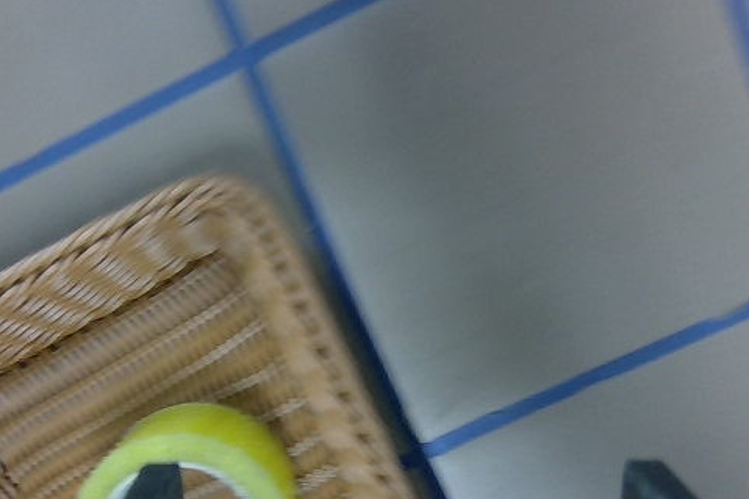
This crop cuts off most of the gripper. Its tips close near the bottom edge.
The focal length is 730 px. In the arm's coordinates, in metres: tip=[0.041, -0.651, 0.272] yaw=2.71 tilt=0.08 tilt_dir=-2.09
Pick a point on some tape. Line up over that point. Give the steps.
Tape: pixel (208, 438)
Going straight down, the gripper lands at: (377, 314)
Gap right in the picture ≈ -0.083 m
Gap up in the picture ≈ -0.051 m
Picture right, in the arm's axes = (cos(yaw), sin(yaw)) = (cos(2.71), sin(2.71)) = (-0.908, 0.418)
Picture up, in the arm's axes = (-sin(yaw), cos(yaw)) = (-0.418, -0.908)
Move = gap right × picture right + gap up × picture up = -0.083 × (-0.908, 0.418) + (-0.051) × (-0.418, -0.908) = (0.097, 0.012) m
New position = tip + move = (0.041, -0.651) + (0.097, 0.012) = (0.138, -0.639) m
Length of the move = √(0.097² + 0.012²) = 0.098 m
Lined up already (within 0.02 m)? 0.098 ≥ 0.02, so no
